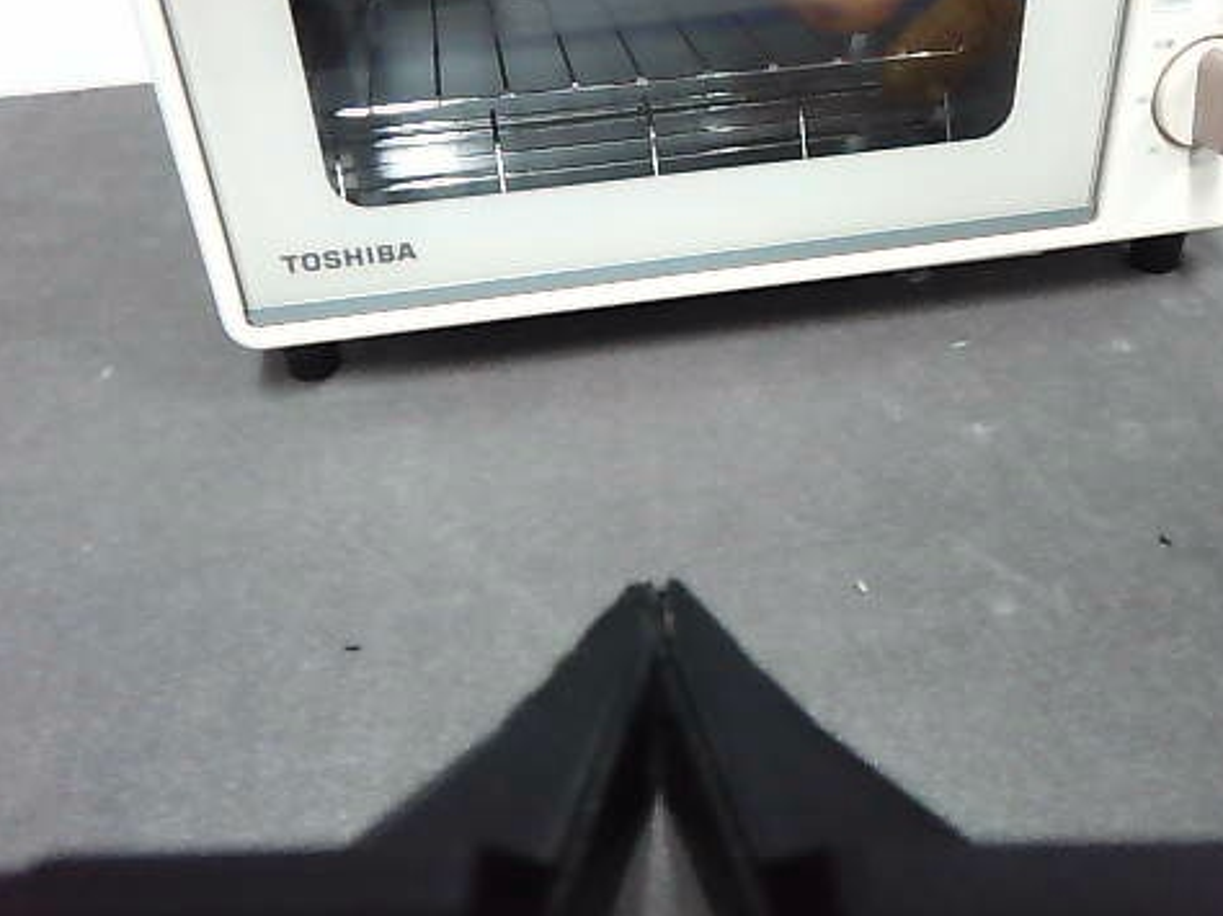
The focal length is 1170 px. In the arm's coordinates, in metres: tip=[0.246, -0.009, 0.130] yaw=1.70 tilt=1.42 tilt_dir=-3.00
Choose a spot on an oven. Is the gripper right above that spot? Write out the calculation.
Oven: at (896, 70)
Going straight down, the gripper lands: below the picture
Error right in the picture: about 0.074 m
Error up in the picture: about 0.278 m
Picture right, in the arm's axes = (cos(yaw), sin(yaw)) = (cos(1.70), sin(1.70)) = (-0.129, 0.992)
Picture up, in the arm's axes = (-sin(yaw), cos(yaw)) = (-0.992, -0.129)
Move = error right * picture right + error up * picture up = 0.074 * (-0.129, 0.992) + 0.278 * (-0.992, -0.129) = (-0.285, 0.038) m
Goal = tip + move = (0.246, -0.009) + (-0.285, 0.038) = (-0.039, 0.029) m
Distance to move = sqrt((-0.285)^2 + 0.038^2) = 0.288 m
Lined up (within 0.02 m)? 0.288 >= 0.02, so no
